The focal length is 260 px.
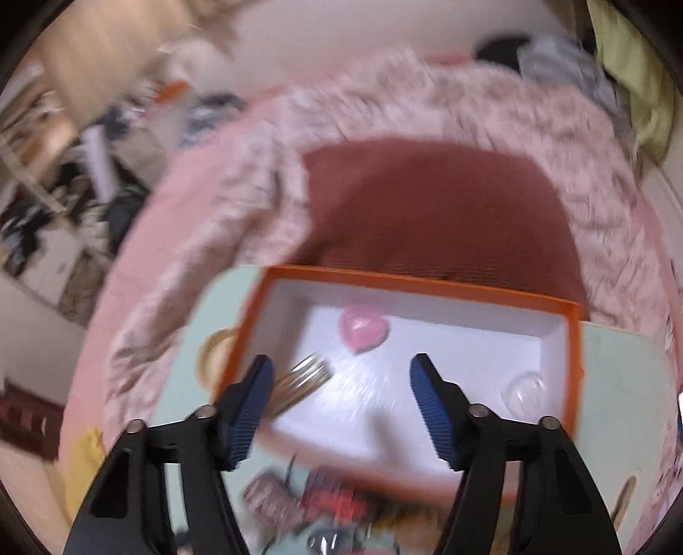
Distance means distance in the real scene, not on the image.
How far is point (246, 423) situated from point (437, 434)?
6.7 cm

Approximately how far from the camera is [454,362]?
18.8 cm

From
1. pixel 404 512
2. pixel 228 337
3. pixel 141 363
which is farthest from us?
pixel 141 363

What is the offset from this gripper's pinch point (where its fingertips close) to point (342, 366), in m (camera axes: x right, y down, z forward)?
(0.001, 0.027, 0.085)

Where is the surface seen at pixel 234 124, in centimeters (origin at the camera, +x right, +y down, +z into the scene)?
(-47.4, -74.3, 94.2)

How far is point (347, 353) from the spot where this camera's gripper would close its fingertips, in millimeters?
91

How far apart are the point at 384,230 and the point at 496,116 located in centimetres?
46.0

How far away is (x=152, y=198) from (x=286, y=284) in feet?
3.57

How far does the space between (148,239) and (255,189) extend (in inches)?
20.68

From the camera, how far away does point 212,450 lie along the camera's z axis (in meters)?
0.06

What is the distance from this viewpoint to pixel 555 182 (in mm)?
305

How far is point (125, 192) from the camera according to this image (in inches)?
42.95

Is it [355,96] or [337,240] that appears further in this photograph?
[355,96]

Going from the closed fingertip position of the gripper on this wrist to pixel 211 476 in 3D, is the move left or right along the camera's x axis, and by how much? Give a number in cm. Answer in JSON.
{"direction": "left", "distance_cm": 3.4}

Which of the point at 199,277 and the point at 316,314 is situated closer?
the point at 316,314

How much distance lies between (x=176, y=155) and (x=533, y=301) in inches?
57.82

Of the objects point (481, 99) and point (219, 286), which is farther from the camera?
point (481, 99)

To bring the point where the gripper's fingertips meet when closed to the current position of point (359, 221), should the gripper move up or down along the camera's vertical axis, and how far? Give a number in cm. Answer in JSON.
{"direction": "up", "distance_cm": 9.8}

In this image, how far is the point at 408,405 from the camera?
184 mm

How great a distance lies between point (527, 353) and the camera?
16.9 centimetres

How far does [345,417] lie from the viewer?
193mm

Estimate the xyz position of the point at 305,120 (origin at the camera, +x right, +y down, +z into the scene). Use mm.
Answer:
(-90, -440, 574)

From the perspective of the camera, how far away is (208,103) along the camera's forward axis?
95.2 cm

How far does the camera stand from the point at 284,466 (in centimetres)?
18.4

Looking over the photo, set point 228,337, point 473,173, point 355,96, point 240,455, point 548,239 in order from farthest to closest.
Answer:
1. point 355,96
2. point 228,337
3. point 473,173
4. point 548,239
5. point 240,455

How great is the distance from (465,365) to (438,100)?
25.27 inches

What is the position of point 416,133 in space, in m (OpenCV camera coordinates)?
(0.120, -0.249, 0.351)
